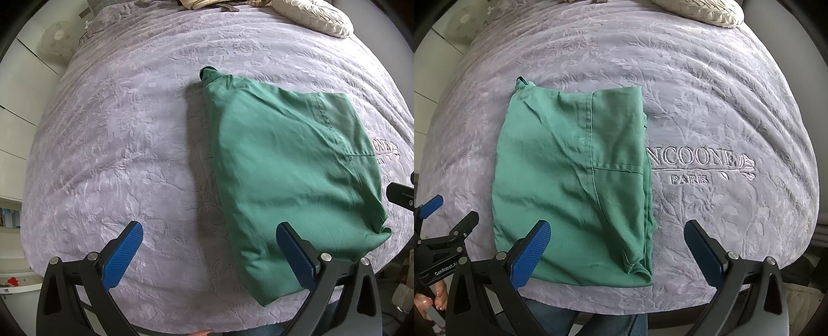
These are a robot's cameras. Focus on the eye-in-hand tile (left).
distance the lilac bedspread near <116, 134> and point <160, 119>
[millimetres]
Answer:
about 98 millimetres
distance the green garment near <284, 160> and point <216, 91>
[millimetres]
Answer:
about 140 millimetres
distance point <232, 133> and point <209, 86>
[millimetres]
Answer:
about 101 millimetres
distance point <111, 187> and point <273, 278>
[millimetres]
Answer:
about 278 millimetres
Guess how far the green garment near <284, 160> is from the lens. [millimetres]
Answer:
about 172 millimetres
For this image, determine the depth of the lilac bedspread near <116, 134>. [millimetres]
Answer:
about 271 millimetres
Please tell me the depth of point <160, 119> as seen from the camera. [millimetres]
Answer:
about 266 millimetres
